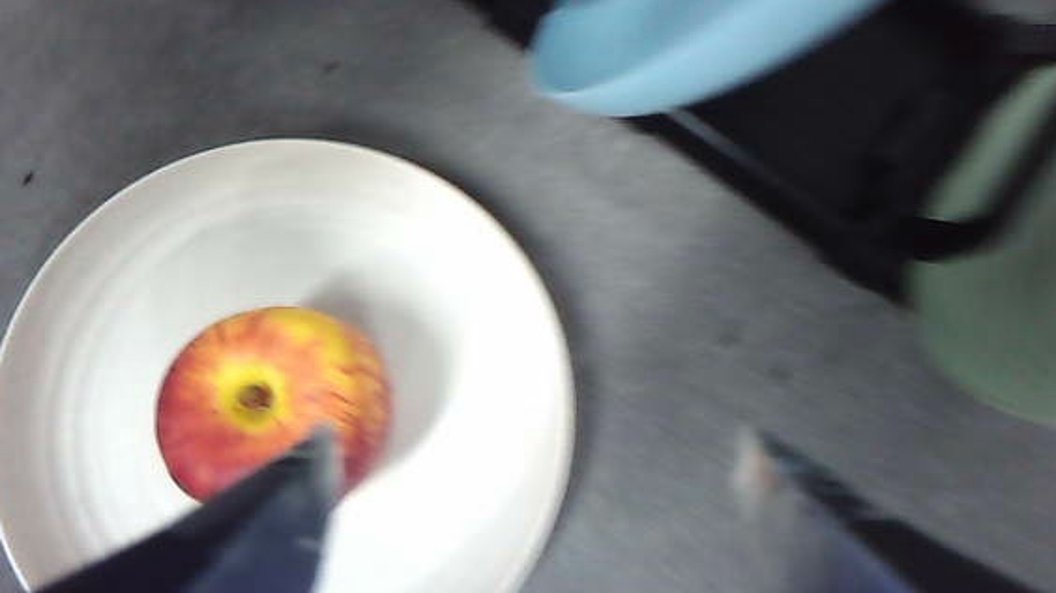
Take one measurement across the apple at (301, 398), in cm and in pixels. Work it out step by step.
Physical size ≈ 6.8 cm
Endpoints: (158, 409), (388, 392)
Size in pixels = √((388 - 158)² + (409 - 392)²) = 231 px
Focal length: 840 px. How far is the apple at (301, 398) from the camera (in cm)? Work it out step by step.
Depth = focal length · physical size / size in pixels = 840 · 6.8 / 231 = 24.7 cm
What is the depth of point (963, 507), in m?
0.32
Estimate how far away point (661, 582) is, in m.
0.32
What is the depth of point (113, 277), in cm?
31.2
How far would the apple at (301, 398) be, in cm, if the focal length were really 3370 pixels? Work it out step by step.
Depth = focal length · physical size / size in pixels = 3370 · 6.8 / 231 = 99.2 cm
